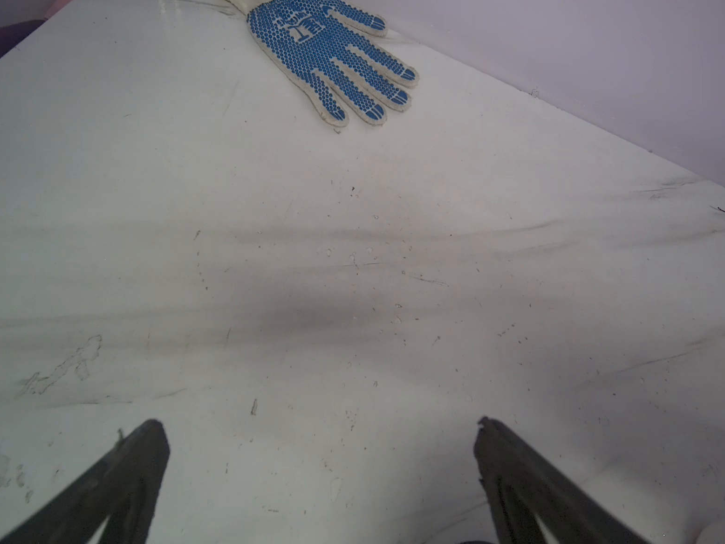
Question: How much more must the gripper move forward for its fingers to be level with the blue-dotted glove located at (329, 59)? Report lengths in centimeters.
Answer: 30.9

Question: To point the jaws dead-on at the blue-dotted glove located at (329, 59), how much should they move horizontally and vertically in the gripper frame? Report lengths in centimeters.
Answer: right: 0.2; up: 11.4

